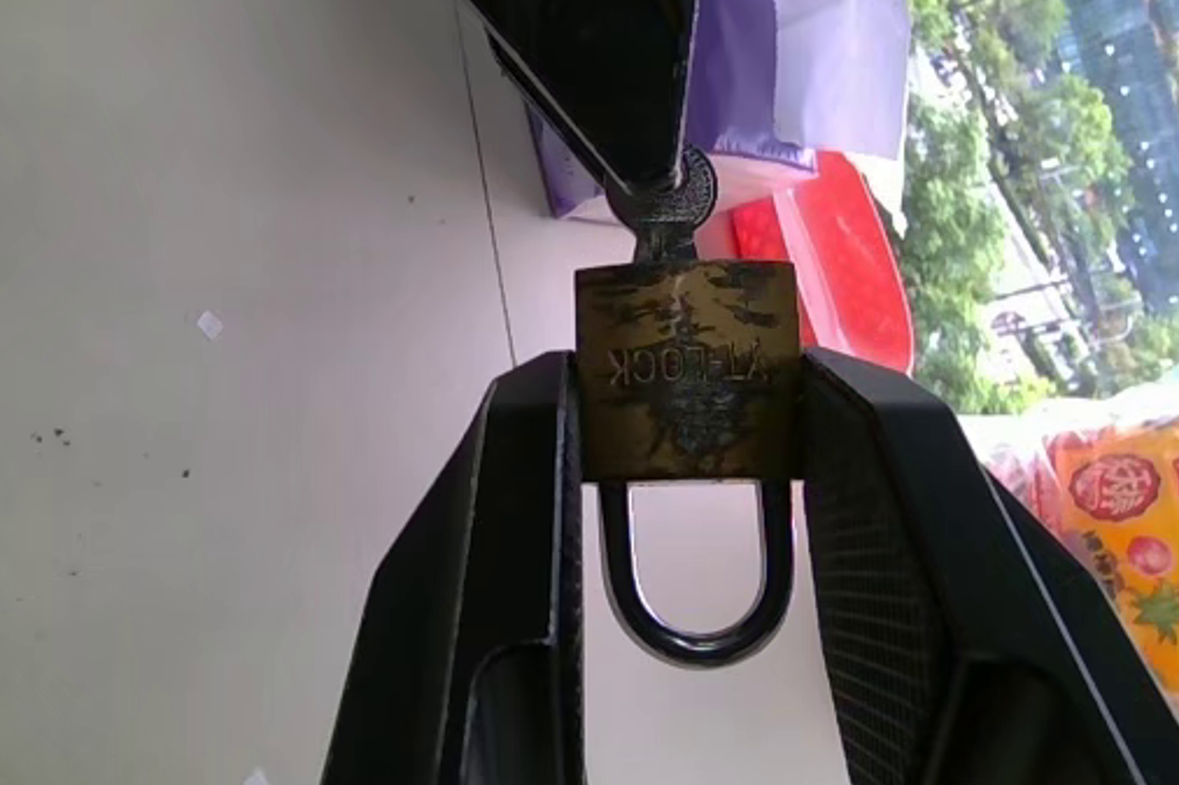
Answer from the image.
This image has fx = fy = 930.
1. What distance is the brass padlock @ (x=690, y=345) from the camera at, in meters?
approx. 0.095 m
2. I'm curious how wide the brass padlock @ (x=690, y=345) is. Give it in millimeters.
approx. 22 mm
